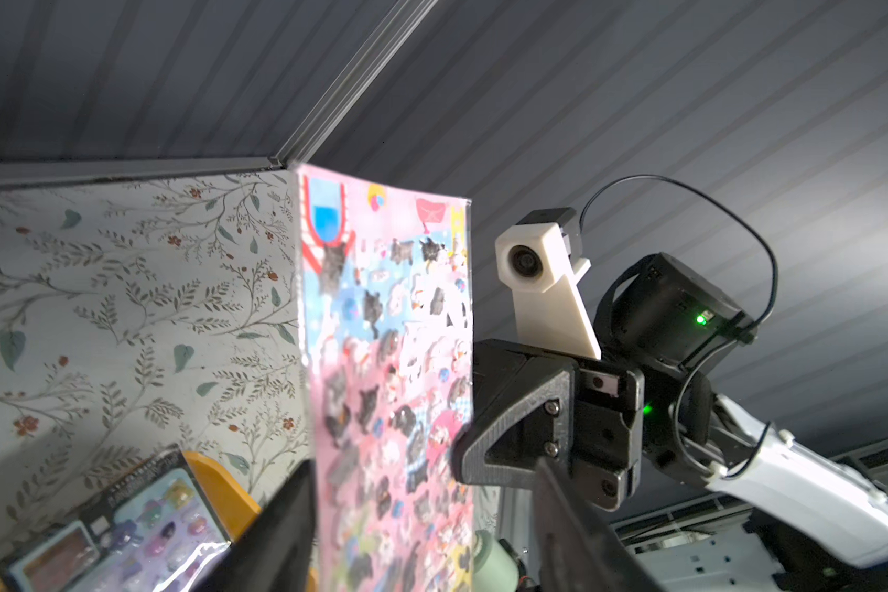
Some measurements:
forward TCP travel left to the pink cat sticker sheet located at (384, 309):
1.0 inches
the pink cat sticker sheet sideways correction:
left 0.5 inches
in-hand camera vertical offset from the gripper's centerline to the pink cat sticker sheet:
up 1.3 inches
